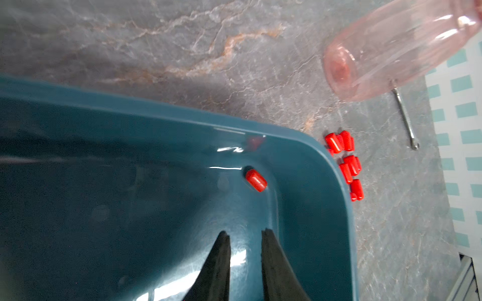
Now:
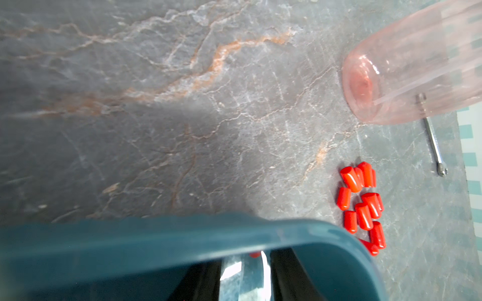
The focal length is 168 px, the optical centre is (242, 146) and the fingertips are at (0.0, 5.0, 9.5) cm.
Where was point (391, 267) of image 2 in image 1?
[371, 219]
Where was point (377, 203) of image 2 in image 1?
[356, 163]
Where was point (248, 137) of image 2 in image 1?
[252, 106]
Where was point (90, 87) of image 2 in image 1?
[145, 64]
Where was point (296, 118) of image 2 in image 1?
[288, 93]
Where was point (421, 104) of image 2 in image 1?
[391, 82]
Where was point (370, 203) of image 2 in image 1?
[349, 162]
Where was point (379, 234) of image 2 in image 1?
[358, 187]
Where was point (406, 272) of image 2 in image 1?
[384, 224]
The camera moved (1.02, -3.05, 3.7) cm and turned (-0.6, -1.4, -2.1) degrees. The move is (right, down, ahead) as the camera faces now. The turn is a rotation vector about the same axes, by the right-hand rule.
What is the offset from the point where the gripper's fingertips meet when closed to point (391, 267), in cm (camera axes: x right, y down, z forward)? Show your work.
Match in image 1: (371, 219)
Lens distortion: small
With the camera's turn undone = (371, 219) rotated by (0.6, 1.4, 2.1) degrees = (374, 223)
Parallax in y = 223 − 267 = -44 px
Pixels from centre = 223 − 146 = 77 px
Depth = (focal length × move down − pixels from centre × move ahead) ÷ parallax = (168 × (-3.05) − 77 × 3.7) ÷ (-44) = (-512.4 − 284.9) ÷ (-44) = -797.3 ÷ (-44) = 18.1 cm
Right of the camera ≈ 16.0 cm
Down from the camera ≈ 12.3 cm
From the fingertips = (right, down, depth) − fingertips = (16.0, 12.3, 18.1) − (0.0, 5.0, 9.5) = (16.0, 7.3, 8.6) cm
Between the fingers? no
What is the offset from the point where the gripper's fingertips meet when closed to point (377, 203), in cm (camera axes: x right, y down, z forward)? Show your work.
Match in image 1: (356, 163)
Lens distortion: small
With the camera's turn undone = (356, 163) rotated by (0.6, 1.4, 2.1) degrees = (361, 166)
Parallax in y = 166 − 203 = -37 px
Pixels from centre = 166 − 146 = 20 px
Depth = (focal length × move down − pixels from centre × move ahead) ÷ parallax = (168 × (-3.05) − 20 × 3.7) ÷ (-37) = (-512.4 − 74) ÷ (-37) = -586.4 ÷ (-37) = 15.8 cm
Right of the camera ≈ 12.7 cm
Down from the camera ≈ 5.0 cm
From the fingertips = (right, down, depth) − fingertips = (12.7, 5.0, 15.8) − (0.0, 5.0, 9.5) = (12.7, 0.0, 6.3) cm
Between the fingers? no
